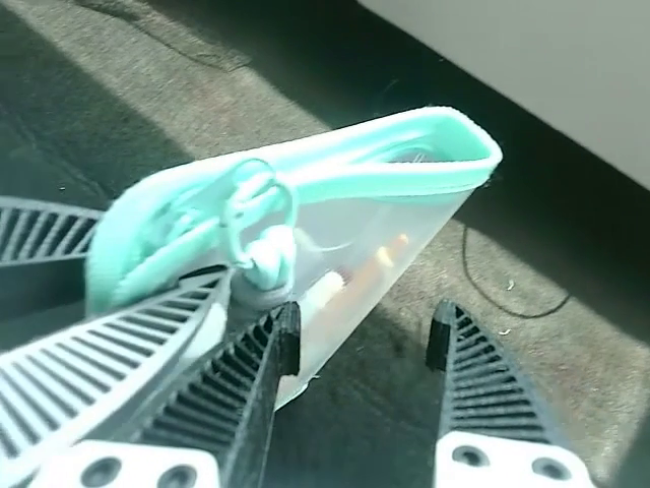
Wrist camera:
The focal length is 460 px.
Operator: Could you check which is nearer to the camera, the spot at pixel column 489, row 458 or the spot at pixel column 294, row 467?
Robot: the spot at pixel column 489, row 458
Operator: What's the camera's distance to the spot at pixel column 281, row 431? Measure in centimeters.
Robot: about 29.6 centimetres
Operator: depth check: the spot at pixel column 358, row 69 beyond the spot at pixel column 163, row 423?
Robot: yes
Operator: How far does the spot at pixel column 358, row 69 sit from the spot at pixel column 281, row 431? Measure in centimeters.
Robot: about 32.6 centimetres
